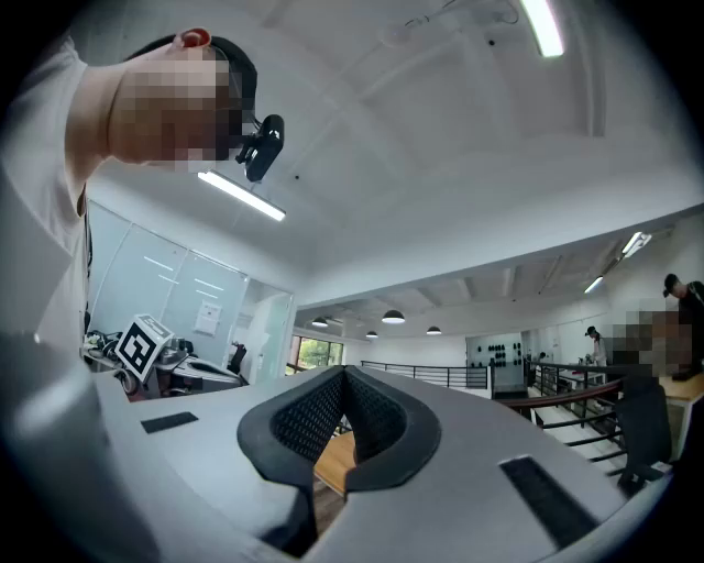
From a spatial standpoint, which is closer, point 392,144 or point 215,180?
point 215,180

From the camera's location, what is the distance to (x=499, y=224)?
50.71 inches

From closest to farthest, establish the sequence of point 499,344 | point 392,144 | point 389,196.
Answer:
point 392,144 → point 389,196 → point 499,344

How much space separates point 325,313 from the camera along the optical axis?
225.49 inches

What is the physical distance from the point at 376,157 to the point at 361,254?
1416 mm

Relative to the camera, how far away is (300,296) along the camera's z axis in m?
3.306

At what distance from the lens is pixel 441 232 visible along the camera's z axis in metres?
1.745

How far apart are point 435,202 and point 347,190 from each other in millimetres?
1342

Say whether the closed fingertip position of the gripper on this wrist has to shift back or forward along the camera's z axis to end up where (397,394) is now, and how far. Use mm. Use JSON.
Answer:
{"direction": "back", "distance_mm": 40}

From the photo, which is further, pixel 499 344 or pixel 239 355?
pixel 499 344

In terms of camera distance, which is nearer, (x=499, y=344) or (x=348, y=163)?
(x=348, y=163)

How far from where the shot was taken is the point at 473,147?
1539 millimetres

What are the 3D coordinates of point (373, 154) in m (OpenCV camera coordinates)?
(0.289, -1.718, 1.896)

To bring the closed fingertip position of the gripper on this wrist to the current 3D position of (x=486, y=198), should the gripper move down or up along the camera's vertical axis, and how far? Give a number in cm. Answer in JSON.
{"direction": "up", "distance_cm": 100.4}

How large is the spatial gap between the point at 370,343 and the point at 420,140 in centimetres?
733.7

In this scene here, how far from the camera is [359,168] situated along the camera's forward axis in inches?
82.87

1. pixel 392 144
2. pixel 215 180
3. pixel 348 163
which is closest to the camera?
pixel 215 180

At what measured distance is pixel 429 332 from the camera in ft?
18.689

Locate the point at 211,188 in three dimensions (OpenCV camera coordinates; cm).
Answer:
(-218.9, -147.7, 194.0)

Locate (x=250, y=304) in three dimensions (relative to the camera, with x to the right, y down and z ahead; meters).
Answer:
(-2.726, 0.569, 4.060)

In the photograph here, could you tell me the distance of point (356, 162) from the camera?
2.011 m

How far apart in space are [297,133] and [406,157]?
1461 millimetres

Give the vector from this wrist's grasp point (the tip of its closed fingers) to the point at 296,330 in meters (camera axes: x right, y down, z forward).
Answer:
(-1.944, 1.628, 5.497)

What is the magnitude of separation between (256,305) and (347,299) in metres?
2.937

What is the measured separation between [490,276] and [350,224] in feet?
13.135

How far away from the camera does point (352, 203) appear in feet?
8.790

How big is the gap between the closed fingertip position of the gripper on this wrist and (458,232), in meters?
1.985
